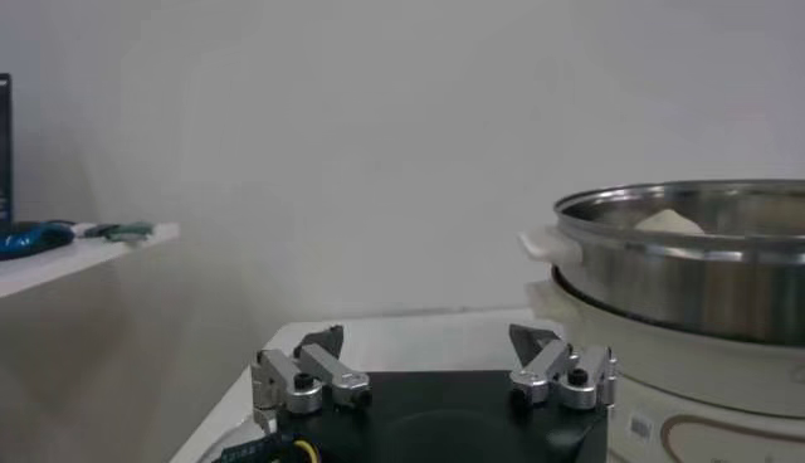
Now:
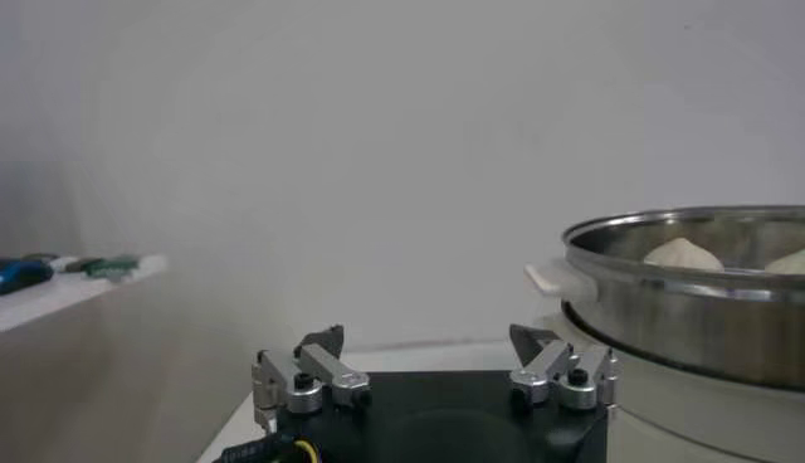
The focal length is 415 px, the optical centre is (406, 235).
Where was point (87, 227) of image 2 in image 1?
[100, 195]
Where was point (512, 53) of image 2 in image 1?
[515, 27]
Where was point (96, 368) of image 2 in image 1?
[111, 330]
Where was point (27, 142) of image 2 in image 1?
[40, 112]
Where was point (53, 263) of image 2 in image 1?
[73, 228]
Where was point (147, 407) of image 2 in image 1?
[161, 368]
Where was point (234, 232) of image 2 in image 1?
[242, 202]
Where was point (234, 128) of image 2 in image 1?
[241, 100]
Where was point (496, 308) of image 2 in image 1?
[494, 279]
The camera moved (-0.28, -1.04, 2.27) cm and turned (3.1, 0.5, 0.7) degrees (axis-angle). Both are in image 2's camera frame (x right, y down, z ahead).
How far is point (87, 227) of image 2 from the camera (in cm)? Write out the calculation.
In image 1: (100, 195)
Lens distortion: small
Corrected for the turn = (100, 195) rotated by (-3.1, -0.5, -0.7) degrees = (95, 221)
Parallax in x = 95 - 87 = 8 px, too small to triangulate
Depth ~ 69.3 cm
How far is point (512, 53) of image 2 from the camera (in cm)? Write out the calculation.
In image 1: (515, 27)
Lens distortion: small
Corrected for the turn = (515, 27) rotated by (-3.1, -0.5, -0.7) degrees = (506, 54)
Parallax in x = 506 - 512 = -6 px, too small to triangulate
Depth ~ 61.7 cm
